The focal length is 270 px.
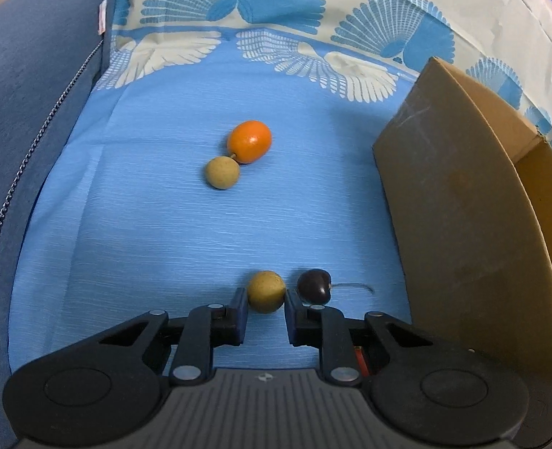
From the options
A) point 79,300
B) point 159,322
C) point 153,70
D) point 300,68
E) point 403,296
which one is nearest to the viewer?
point 159,322

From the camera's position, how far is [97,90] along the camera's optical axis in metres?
0.260

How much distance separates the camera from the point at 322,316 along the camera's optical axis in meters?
0.098

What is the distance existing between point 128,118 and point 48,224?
0.133 meters

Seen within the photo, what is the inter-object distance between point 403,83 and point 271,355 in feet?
1.529

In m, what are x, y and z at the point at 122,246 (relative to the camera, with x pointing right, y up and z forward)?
(-0.116, -0.016, 0.179)

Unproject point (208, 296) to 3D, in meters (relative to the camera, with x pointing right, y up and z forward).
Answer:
(-0.047, -0.050, 0.179)

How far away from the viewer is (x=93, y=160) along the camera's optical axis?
20.6 cm

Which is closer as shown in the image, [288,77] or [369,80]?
[288,77]

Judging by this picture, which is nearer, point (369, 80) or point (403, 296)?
point (403, 296)

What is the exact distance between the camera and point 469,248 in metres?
0.154

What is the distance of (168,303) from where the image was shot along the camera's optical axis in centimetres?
17.0

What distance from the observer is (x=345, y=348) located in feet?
0.237

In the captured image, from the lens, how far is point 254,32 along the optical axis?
1.125ft

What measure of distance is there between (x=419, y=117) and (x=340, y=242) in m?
0.140

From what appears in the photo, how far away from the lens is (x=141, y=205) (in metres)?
0.198

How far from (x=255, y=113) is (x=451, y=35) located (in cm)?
45.4

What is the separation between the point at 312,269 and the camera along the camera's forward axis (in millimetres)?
195

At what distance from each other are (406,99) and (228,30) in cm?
29.1

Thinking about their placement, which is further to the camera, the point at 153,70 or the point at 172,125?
the point at 153,70

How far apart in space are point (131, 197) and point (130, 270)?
0.210ft

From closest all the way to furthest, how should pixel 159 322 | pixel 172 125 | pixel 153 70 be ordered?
1. pixel 159 322
2. pixel 172 125
3. pixel 153 70

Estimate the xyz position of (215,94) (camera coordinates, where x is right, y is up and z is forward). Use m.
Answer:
(-0.066, 0.145, 0.270)
